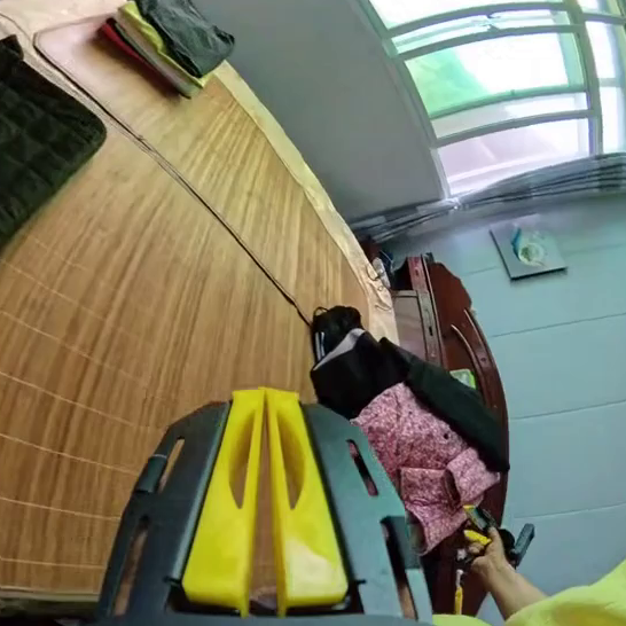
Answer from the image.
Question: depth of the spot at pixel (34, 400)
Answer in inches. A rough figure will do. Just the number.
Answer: 9

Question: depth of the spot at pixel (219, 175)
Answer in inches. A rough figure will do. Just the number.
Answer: 28

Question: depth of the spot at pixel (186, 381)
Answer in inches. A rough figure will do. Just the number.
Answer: 17

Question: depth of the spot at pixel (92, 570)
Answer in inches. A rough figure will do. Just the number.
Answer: 8

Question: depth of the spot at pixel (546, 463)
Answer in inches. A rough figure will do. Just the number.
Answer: 57

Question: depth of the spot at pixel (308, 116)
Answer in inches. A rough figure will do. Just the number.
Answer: 73

